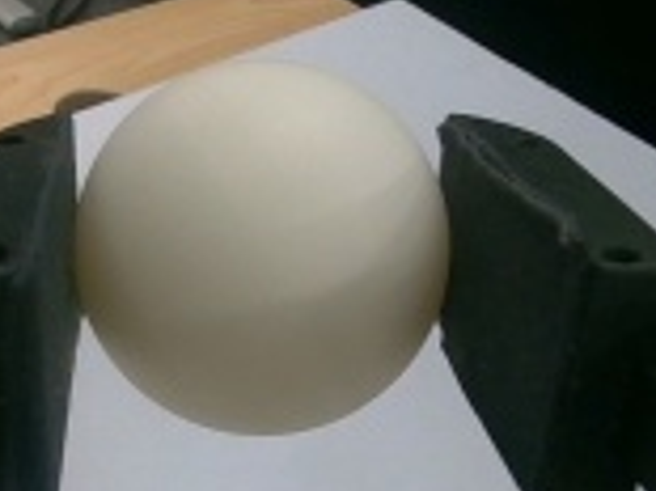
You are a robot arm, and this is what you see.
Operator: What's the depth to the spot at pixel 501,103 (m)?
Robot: 0.577 m
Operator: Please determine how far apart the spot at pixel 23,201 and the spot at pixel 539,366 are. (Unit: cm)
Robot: 5.4 cm
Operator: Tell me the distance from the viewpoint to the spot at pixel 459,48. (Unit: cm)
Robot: 61.7 cm
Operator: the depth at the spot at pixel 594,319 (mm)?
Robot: 86 mm
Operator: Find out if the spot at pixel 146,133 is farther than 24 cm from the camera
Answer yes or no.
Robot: No
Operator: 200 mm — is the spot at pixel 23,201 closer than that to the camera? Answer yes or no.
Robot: Yes
